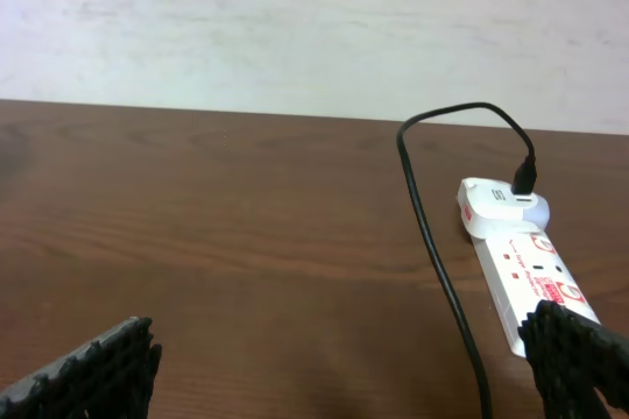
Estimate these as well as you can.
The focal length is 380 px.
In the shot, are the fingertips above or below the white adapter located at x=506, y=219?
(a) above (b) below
b
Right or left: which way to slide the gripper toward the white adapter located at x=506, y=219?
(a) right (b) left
a
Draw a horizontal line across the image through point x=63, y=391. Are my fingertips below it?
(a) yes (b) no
b
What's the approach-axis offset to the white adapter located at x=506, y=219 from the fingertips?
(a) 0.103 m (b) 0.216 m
b
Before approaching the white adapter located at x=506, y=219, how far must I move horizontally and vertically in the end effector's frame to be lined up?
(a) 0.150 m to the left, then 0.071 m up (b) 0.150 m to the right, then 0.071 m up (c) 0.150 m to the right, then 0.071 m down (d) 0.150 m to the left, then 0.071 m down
c
